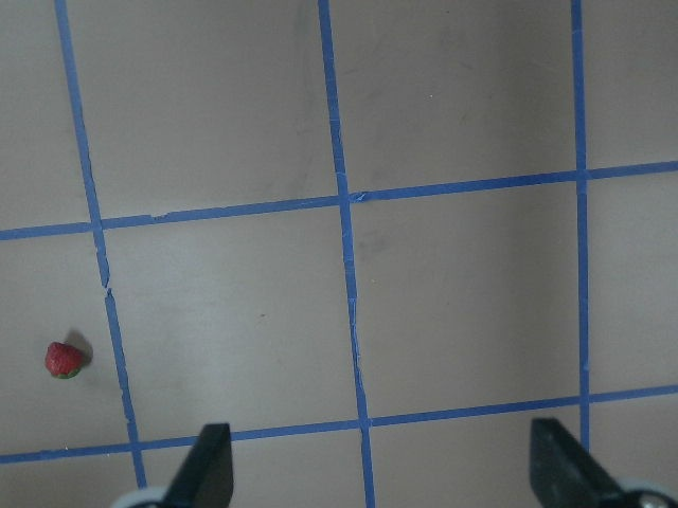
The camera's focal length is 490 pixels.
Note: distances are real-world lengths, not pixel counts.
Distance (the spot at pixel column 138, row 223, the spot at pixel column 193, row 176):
73 mm
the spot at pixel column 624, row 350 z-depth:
517 mm
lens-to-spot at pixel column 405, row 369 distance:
515 mm
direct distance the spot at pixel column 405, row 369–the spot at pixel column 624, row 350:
232 mm
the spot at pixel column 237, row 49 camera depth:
457 mm
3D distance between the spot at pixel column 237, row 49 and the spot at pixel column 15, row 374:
398 mm
